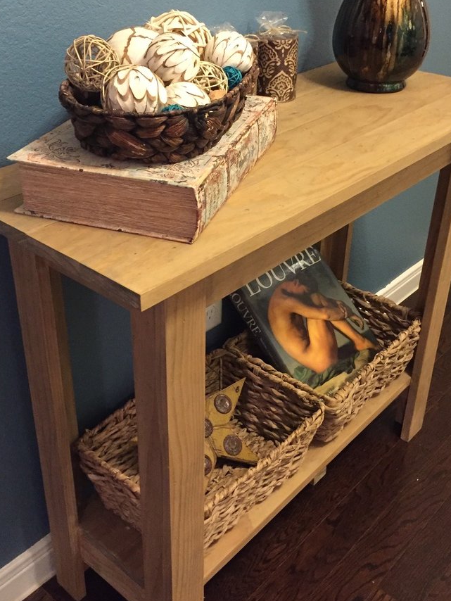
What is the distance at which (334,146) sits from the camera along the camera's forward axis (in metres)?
1.01

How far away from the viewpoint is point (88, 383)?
1.22m

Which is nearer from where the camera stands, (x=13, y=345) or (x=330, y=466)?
(x=13, y=345)

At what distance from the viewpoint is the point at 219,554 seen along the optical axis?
43.6 inches

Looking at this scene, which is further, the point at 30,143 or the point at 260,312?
the point at 260,312

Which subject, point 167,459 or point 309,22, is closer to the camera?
point 167,459

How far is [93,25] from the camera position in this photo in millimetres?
963

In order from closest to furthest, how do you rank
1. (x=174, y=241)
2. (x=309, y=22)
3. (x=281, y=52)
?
(x=174, y=241) < (x=281, y=52) < (x=309, y=22)

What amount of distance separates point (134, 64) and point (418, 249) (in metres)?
1.52

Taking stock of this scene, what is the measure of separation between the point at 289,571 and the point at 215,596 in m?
0.15

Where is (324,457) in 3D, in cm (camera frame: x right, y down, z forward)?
(18, 29, 130)

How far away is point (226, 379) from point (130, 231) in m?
0.69

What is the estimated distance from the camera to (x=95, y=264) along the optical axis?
0.71 m

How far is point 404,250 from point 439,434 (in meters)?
0.61

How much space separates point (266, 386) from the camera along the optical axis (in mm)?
1320

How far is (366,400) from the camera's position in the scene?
141cm

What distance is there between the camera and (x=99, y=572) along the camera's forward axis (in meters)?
1.20

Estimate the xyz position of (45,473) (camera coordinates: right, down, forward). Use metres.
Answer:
(-0.29, 0.28, 1.15)

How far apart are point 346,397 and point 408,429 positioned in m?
0.42

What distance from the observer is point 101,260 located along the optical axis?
719mm

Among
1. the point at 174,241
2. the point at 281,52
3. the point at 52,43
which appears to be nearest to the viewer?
the point at 174,241

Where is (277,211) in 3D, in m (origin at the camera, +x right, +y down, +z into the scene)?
(0.06, -0.11, 0.82)

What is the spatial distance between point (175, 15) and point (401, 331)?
888 mm
